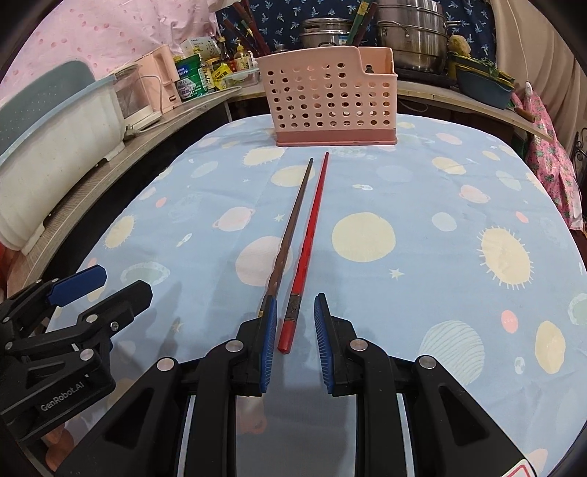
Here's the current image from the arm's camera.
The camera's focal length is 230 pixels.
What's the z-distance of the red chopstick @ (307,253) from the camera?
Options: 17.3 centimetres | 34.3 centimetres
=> 17.3 centimetres
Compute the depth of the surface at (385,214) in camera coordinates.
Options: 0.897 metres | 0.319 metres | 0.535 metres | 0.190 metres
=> 0.190 metres
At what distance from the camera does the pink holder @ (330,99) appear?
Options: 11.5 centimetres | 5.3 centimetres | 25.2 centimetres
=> 25.2 centimetres
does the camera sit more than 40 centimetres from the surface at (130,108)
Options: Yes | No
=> Yes
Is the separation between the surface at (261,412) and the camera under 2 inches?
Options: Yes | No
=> No
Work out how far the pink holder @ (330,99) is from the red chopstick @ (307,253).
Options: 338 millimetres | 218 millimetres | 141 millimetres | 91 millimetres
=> 218 millimetres
